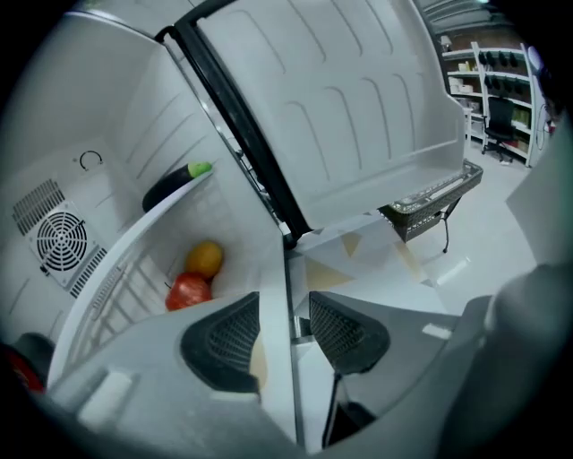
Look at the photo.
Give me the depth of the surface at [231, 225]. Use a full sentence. The estimated depth of the surface at [231, 225] from the camera is 25.6 cm.
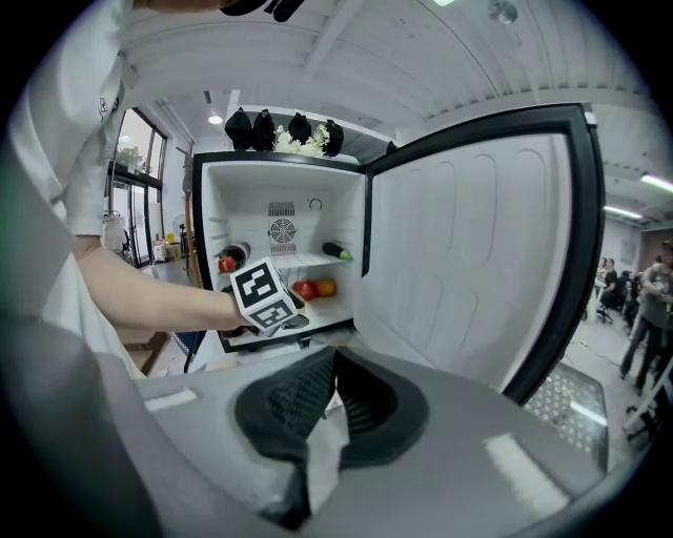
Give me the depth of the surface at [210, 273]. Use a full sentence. The estimated depth of the surface at [210, 273] from the camera is 28.1 cm.
